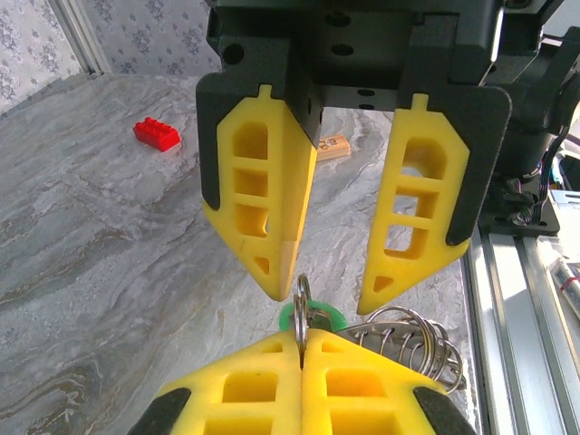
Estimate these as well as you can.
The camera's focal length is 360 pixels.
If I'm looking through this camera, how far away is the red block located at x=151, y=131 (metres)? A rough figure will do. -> Roughly 0.49 metres.
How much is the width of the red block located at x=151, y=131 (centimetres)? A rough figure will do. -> 3 centimetres wide.
